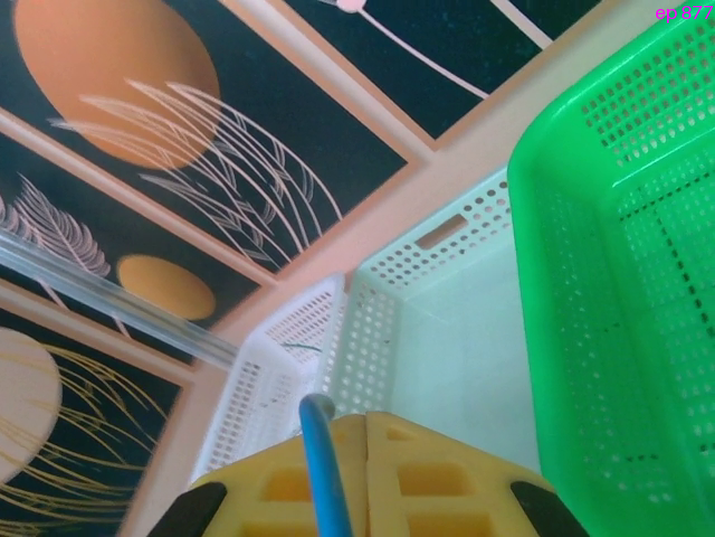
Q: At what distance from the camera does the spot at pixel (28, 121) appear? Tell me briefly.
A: The camera is 22.2 inches from the spot at pixel (28, 121).
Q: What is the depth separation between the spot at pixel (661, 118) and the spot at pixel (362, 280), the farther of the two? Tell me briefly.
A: Something like 7.7 inches.
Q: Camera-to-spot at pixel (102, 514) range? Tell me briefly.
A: I'd estimate 26.5 inches.
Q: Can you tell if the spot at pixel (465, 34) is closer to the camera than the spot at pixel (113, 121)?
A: yep
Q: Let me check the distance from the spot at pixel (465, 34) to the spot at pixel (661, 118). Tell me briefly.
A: 7.4 inches
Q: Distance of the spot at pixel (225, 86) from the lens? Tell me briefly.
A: Maybe 19.4 inches.
